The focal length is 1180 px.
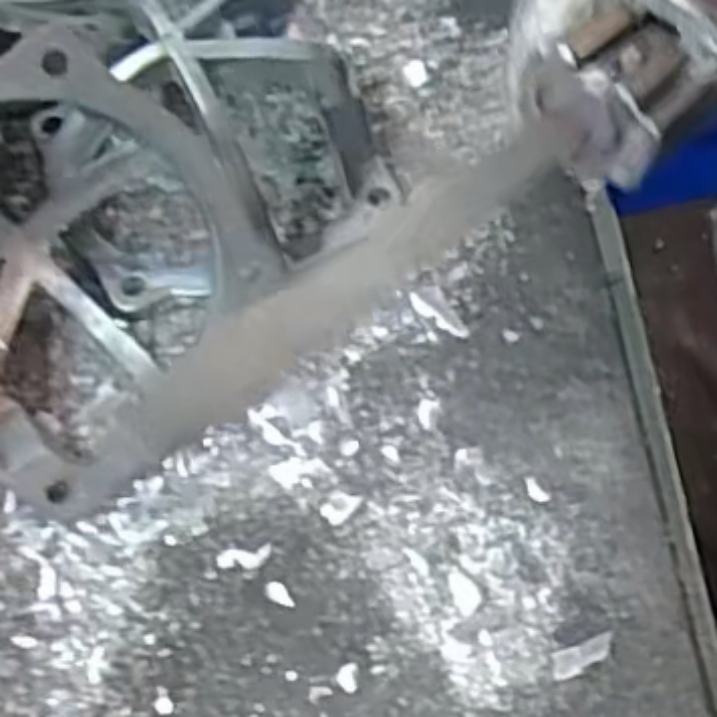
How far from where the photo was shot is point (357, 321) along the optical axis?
0.917 feet

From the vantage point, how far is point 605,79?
7.52 inches

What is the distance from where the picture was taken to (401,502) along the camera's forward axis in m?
0.256

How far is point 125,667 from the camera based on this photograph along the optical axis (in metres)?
0.243

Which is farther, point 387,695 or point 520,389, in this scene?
point 520,389

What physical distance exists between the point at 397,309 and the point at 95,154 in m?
0.076

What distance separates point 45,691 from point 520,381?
0.122 metres

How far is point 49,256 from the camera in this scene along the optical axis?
0.893ft

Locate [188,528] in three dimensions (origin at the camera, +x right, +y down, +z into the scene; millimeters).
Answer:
(-37, 37, 257)

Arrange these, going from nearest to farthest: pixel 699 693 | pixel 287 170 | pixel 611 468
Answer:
pixel 699 693
pixel 611 468
pixel 287 170

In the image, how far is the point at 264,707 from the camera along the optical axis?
23.7cm

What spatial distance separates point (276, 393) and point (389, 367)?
0.087 feet

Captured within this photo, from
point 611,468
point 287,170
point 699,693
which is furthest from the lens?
point 287,170

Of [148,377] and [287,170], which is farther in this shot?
[287,170]

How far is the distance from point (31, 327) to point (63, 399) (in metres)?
0.022

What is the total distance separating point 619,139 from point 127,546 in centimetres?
13.5

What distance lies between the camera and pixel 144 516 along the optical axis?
25.9 centimetres

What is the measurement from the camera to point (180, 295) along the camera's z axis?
28.3 cm

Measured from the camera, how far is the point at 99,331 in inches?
10.86

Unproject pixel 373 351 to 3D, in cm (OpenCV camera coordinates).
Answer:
(0.4, -0.1, 27.6)

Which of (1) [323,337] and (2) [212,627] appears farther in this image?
(1) [323,337]

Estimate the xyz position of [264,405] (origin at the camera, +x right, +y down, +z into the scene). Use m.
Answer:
(-0.021, 0.011, 0.270)

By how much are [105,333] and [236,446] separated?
41 millimetres
